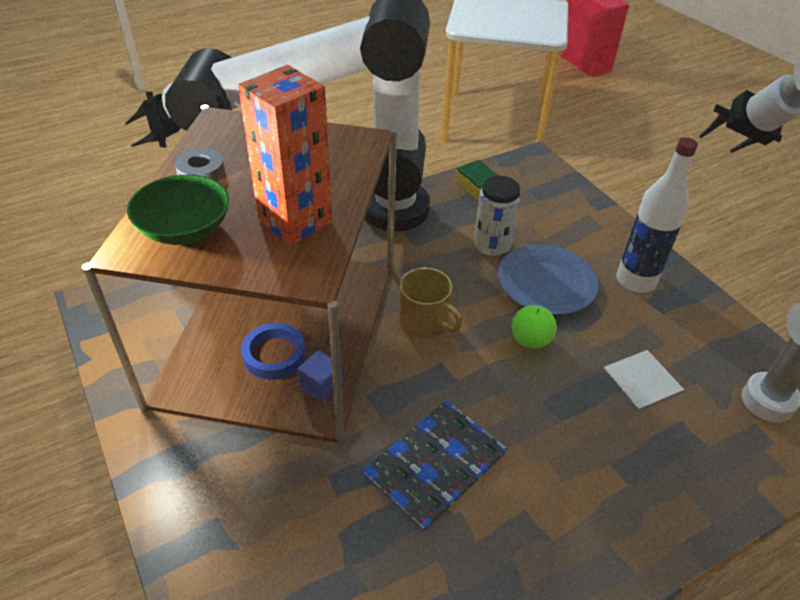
nearer item, the spot at pixel x=348, y=290 vs the box seen at x=288, y=151	box seen at x=288, y=151
less depth (the block seen at x=317, y=376 vs the spot at pixel x=227, y=302)	block seen at x=317, y=376
the block seen at x=317, y=376 to the box seen at x=288, y=151 dist (cm)	38.4
viewer distance to the plate seen at x=548, y=278 (cm)	130.6
depth reading for the spot at pixel x=215, y=236 (cm)	90.7
nearer item, the spot at pixel x=552, y=258 vs the spot at pixel x=670, y=166	spot at pixel x=670, y=166
the spot at pixel x=227, y=302 ↔ the plate seen at x=548, y=278 distance (cm)	59.3
estimated 3D distance, the spot at pixel x=458, y=171 to the spot at pixel x=670, y=166 (cm)	48.3
